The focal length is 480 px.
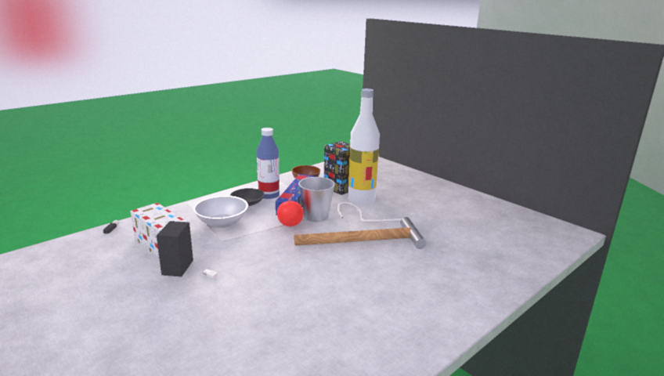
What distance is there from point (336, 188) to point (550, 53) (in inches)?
25.16

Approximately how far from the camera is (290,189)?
1.280 meters

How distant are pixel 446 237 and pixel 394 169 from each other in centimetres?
45.6

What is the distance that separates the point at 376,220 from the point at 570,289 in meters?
0.555

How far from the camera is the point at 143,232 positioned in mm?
1048

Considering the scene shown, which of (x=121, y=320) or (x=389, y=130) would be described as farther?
(x=389, y=130)

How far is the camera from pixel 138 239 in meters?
1.082

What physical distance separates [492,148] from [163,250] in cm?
90.1

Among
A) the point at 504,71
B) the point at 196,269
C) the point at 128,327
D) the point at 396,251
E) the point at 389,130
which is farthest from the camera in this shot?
the point at 389,130

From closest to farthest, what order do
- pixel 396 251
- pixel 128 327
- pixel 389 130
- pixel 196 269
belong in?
pixel 128 327 → pixel 196 269 → pixel 396 251 → pixel 389 130

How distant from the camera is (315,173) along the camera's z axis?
4.785 feet

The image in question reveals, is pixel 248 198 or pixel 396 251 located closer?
pixel 396 251

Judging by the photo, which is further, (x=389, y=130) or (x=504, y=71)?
(x=389, y=130)

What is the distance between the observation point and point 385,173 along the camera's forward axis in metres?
1.524

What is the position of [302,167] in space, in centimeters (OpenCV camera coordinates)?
(-8.9, -6.3, 146.9)

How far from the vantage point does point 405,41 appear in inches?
57.79

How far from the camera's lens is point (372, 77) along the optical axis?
1.602 meters

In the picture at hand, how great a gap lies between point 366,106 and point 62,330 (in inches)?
32.04

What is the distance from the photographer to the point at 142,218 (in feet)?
3.404

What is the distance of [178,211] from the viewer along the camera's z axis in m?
1.236

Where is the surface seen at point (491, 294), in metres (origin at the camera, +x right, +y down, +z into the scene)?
(0.309, 0.206, 0.937)

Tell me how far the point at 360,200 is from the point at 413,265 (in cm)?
32.0

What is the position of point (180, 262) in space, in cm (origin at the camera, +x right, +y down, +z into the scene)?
(-29.8, 14.6, 95.2)
